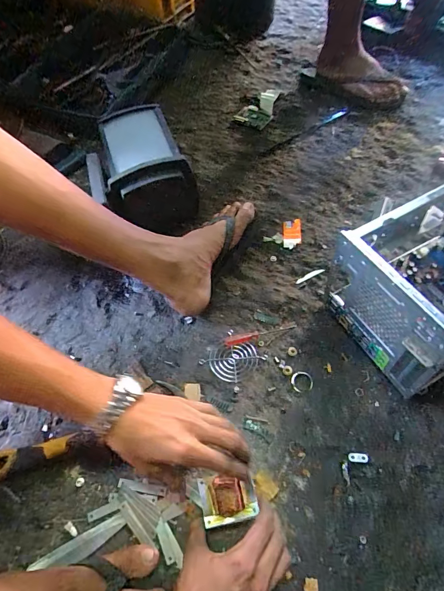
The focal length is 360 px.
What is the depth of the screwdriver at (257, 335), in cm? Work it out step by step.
Edge pixels: (224, 344), (295, 324)
Physical size across the line of sight ≈ 12.1 cm
Size in the image = √((295 - 224)² + (344 - 324)²) = 74 px
Distance from the camera = focal length · physical size / size in the image = 360 · 12.1 / 74 = 58.9 cm
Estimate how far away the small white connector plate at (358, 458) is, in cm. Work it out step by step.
Edge pixels: (347, 457), (369, 459)
Physical size across the line of sight ≈ 2.9 cm
Size in the image = √((369 - 347)² + (459 - 457)²) = 22 px
Distance from the camera = focal length · physical size / size in the image = 360 · 2.9 / 22 = 47.5 cm
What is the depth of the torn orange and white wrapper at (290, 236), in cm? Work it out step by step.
Edge pixels: (291, 221), (292, 249)
Physical size across the line of sight ≈ 5.5 cm
Size in the image = √((292 - 291)² + (249 - 221)²) = 28 px
Distance from the camera = focal length · physical size / size in the image = 360 · 5.5 / 28 = 70.7 cm
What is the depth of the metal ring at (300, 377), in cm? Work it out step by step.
Edge pixels: (290, 382), (313, 382)
Physical size across the line of sight ≈ 3.6 cm
Size in the image = 313 - 290 = 23 px
Distance from the camera = focal length · physical size / size in the image = 360 · 3.6 / 23 = 56.3 cm
